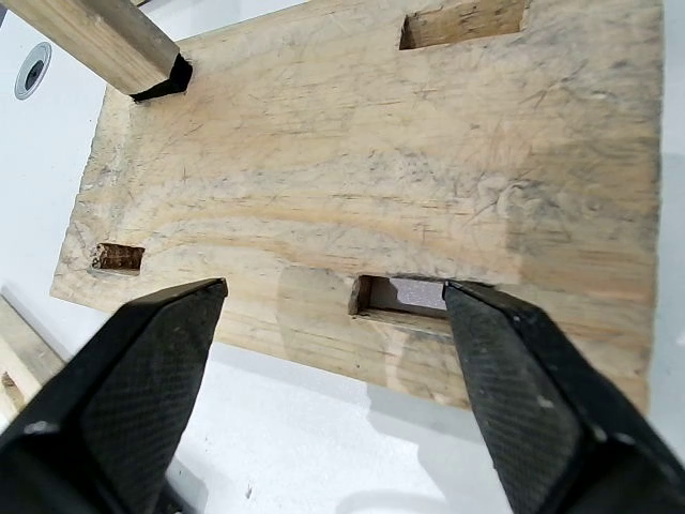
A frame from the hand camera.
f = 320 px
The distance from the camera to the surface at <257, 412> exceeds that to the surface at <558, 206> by 47 millimeters.
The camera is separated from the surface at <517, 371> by 61 millimeters.
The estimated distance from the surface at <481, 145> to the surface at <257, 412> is 133 millimeters.
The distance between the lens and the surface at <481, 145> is 102 millimeters.
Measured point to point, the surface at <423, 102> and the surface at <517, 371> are 92 millimeters apart.
